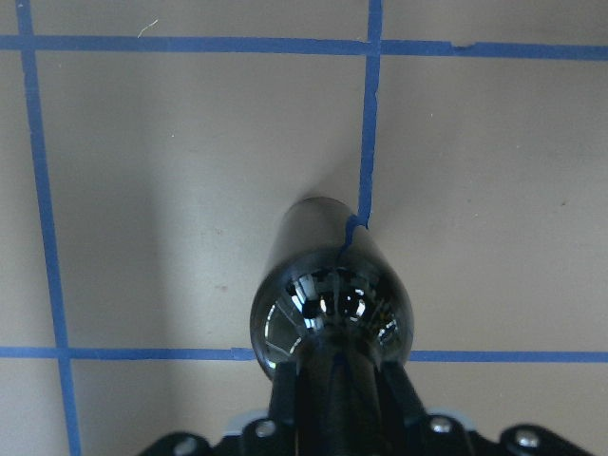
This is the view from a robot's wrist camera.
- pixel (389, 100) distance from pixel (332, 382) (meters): 0.229
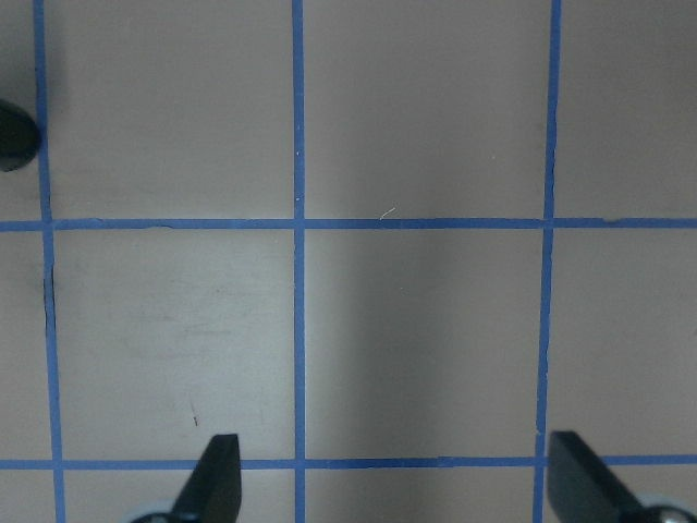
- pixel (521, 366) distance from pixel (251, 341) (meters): 0.266
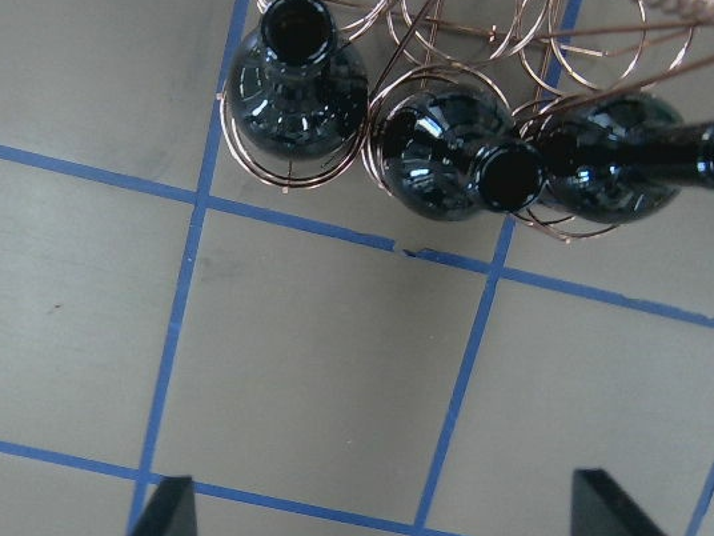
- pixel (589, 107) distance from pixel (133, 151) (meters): 0.319
